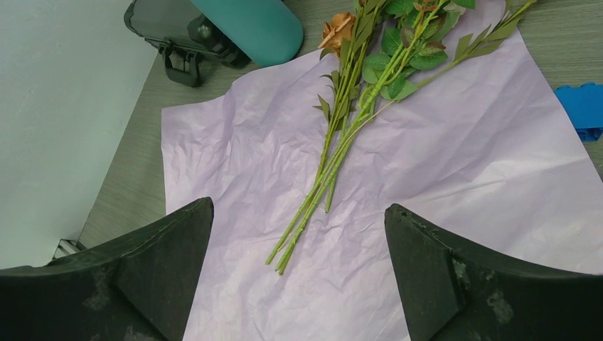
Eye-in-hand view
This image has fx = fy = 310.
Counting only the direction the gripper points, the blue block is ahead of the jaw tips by 5.0 inches.
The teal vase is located 14.3 inches from the end effector's fingertips.
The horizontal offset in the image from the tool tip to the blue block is 9.3 inches to the right.
